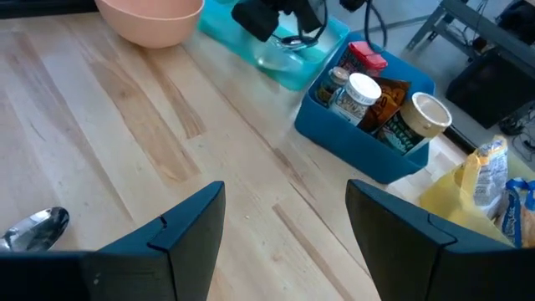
How much does the white-capped jar at column 355, row 96 measure along its longest side (cm)? Number only.
6
Is the tan lid at column 426, row 115 small enough across to fit a 2 centimetres opening? Reply YES or NO.
NO
How wide must the gripper open to fit around the white-capped jar at column 355, row 96 (cm)? Number only.
4
